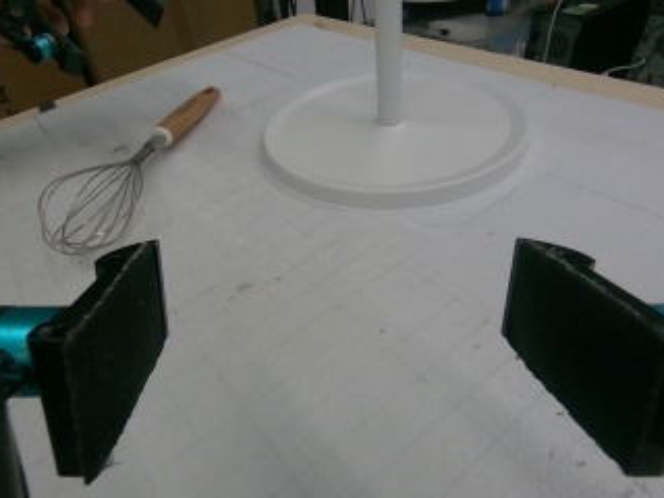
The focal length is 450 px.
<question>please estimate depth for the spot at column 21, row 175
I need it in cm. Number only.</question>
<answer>38.6</answer>
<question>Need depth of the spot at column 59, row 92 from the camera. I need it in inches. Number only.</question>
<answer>64.9</answer>
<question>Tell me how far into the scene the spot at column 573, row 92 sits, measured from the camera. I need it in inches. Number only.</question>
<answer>16.1</answer>
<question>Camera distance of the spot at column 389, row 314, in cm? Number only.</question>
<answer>23.6</answer>
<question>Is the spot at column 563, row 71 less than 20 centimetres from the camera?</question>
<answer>No.</answer>
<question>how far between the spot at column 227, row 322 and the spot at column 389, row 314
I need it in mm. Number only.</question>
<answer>85</answer>
